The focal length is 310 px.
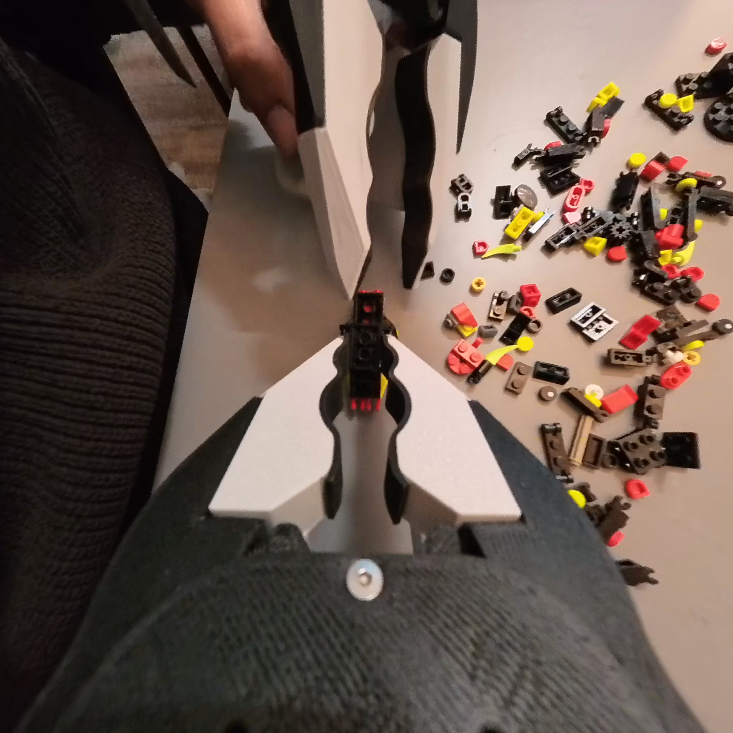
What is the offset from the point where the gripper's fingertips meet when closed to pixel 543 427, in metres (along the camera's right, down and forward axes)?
(0.089, 0.045, 0.002)

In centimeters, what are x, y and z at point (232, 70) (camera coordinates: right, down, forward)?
(-5.3, -11.8, 12.3)

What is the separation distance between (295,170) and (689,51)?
10.60 inches

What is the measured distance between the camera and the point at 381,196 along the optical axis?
0.166 m

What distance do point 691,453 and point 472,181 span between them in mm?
183

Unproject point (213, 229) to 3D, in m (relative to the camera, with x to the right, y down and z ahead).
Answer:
(-0.103, -0.092, 0.207)

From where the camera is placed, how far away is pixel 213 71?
0.708m

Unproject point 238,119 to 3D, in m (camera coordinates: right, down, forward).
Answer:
(-0.094, -0.181, 0.225)

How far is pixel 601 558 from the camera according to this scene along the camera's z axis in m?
0.056

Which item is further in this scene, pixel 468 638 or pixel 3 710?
pixel 3 710

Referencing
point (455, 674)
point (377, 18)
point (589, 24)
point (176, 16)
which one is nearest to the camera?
point (455, 674)

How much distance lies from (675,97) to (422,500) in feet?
0.916

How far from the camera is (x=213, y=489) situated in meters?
0.068

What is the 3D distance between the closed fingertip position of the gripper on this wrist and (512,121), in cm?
17.9

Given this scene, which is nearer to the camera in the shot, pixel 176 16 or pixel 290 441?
pixel 290 441

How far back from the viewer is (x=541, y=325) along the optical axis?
6.55 inches

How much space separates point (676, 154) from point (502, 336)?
155 millimetres

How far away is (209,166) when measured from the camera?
112.4cm

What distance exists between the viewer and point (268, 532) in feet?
0.205

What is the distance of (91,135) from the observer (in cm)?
16.2

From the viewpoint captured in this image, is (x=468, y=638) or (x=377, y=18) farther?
(x=377, y=18)

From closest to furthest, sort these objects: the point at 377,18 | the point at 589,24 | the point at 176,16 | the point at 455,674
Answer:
the point at 455,674, the point at 377,18, the point at 176,16, the point at 589,24

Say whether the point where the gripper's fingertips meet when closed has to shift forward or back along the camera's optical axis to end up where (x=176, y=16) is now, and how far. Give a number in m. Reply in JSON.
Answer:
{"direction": "forward", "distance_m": 0.023}

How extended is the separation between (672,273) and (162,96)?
1780 mm

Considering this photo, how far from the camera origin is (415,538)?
148 millimetres

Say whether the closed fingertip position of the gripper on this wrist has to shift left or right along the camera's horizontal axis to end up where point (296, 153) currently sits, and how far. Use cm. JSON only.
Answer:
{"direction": "left", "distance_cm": 3.0}

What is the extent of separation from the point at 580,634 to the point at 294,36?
15.2cm
